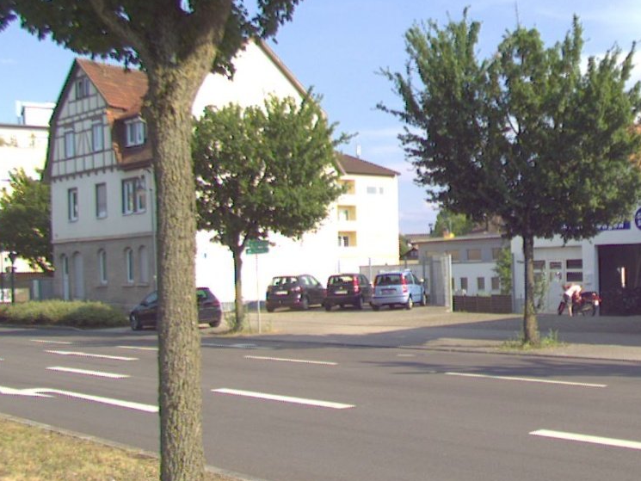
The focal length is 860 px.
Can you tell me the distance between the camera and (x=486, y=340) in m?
21.4

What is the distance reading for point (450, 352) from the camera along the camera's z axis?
1906cm

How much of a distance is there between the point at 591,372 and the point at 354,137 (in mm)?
15035

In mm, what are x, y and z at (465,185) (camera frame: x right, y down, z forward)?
(3330, -1226, 19432)

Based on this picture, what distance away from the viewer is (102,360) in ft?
66.5

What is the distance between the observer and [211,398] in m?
12.2

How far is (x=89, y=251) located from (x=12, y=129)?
38367 millimetres

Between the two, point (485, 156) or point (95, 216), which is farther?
point (95, 216)

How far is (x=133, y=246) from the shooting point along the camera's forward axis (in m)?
40.1

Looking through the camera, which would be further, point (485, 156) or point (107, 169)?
point (107, 169)

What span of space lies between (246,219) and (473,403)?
796 inches

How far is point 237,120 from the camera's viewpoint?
88.4 feet

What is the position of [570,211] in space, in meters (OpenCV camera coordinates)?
(5.40, -0.64, 18.11)

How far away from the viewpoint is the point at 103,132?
4211cm

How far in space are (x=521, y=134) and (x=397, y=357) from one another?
5454mm

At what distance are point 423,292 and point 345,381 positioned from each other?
78.1ft

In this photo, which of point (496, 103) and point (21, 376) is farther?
point (496, 103)

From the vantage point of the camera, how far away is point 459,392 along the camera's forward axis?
11648mm

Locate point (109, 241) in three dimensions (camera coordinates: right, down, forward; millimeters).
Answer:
(-9211, 85, 41753)

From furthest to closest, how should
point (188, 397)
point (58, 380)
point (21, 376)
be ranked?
point (21, 376), point (58, 380), point (188, 397)

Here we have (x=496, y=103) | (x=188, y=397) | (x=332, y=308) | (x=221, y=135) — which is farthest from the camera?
(x=332, y=308)

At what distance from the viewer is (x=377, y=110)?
19.8 metres

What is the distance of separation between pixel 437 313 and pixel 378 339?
35.6 feet
